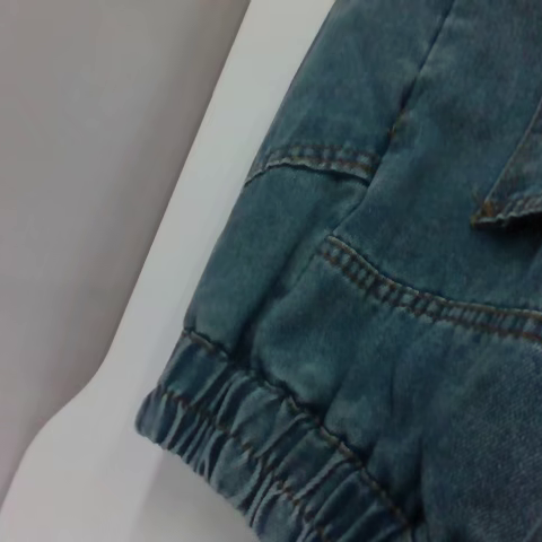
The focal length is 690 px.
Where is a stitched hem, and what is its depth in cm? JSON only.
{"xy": [212, 412], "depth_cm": 26.0}
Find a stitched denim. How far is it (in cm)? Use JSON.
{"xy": [377, 377], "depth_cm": 25.8}
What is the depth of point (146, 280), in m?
0.334
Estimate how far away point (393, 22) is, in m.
0.315
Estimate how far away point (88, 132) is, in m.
0.317
